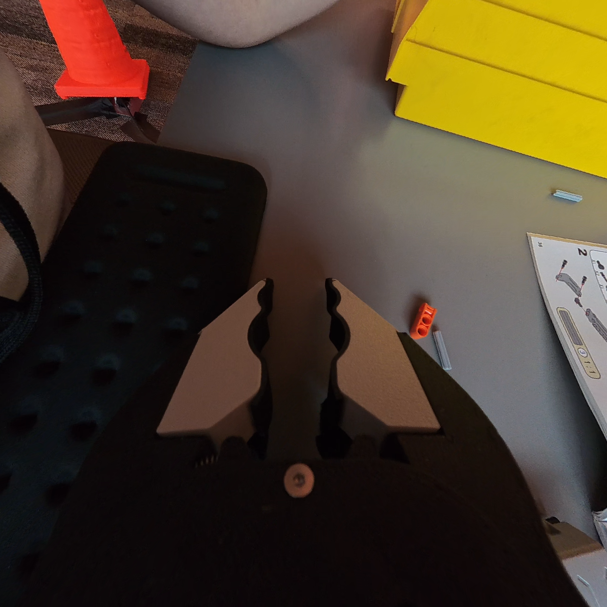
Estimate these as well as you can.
Can you tell how far the point at (315, 4) is from the camera? [inches] Tell me briefly.
Close to 7.8 inches.
Depth order question: does the point at (52, 35) come after the point at (217, 47) going away from the camera?
Yes
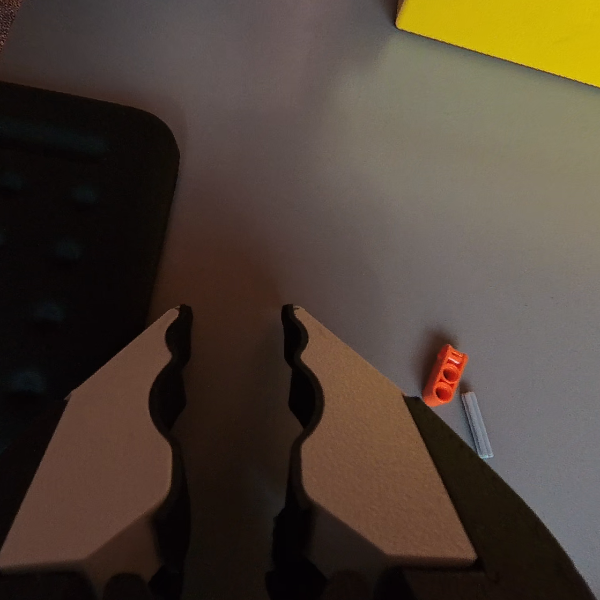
Can you tell how far the point at (437, 97) is from the camera? [inches] Tell me briefly.
Close to 9.0 inches.
Depth order question: does the point at (96, 134) come after the point at (163, 527) going away from the camera?
Yes
